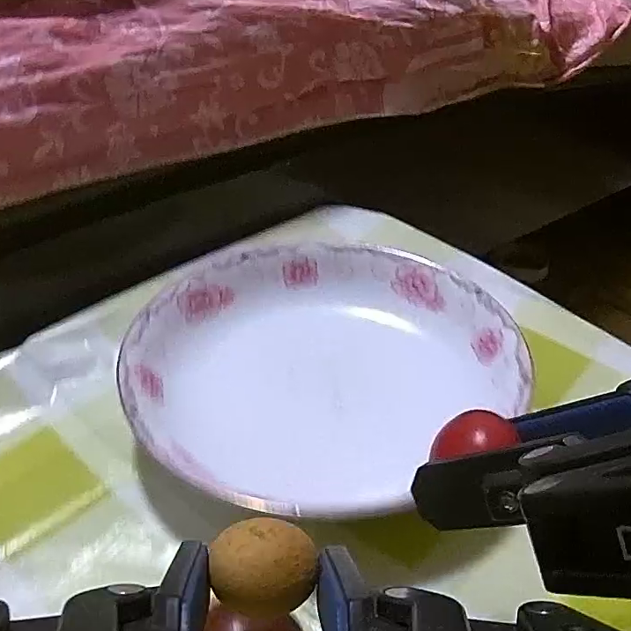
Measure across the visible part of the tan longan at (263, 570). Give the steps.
Physical span ≈ 2.3 cm
Opposite edges: (263, 517), (263, 617)
Span in the image = 617 − 517 = 100 px
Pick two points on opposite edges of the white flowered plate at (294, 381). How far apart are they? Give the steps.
Physical span ≈ 17.6 cm
Opposite edges: (118, 371), (531, 391)
Span in the image = √((531 − 118)² + (391 − 371)²) = 413 px
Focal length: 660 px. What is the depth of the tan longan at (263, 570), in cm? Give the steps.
Distance = focal length × physical span / span in the image = 660 × 2.3 / 100 = 15.2 cm
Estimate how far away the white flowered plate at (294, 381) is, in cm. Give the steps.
Distance = focal length × physical span / span in the image = 660 × 17.6 / 413 = 28.1 cm
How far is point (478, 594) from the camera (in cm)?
22.7
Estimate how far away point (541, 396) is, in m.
0.302
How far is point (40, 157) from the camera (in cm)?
31.4
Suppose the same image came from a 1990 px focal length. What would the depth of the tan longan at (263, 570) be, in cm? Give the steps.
Distance = focal length × physical span / span in the image = 1990 × 2.3 / 100 = 45.8 cm
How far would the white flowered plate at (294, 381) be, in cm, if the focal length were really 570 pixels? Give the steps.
Distance = focal length × physical span / span in the image = 570 × 17.6 / 413 = 24.3 cm
